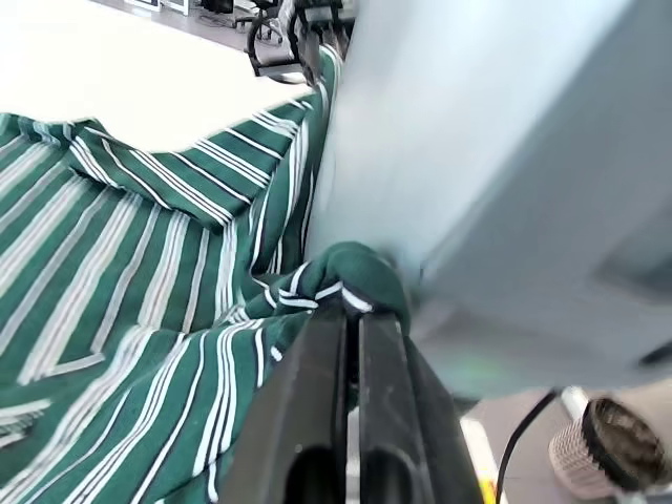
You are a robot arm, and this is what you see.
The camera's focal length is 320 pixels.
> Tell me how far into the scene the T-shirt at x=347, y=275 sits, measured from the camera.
Roughly 84 millimetres.
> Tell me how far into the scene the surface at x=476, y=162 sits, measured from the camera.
Roughly 86 millimetres.
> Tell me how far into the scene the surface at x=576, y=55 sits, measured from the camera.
Roughly 68 millimetres.
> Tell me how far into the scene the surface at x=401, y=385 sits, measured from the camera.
Roughly 62 millimetres.
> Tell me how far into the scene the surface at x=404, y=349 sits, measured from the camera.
Roughly 69 millimetres.
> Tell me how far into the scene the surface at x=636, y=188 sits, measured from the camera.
Roughly 81 millimetres.
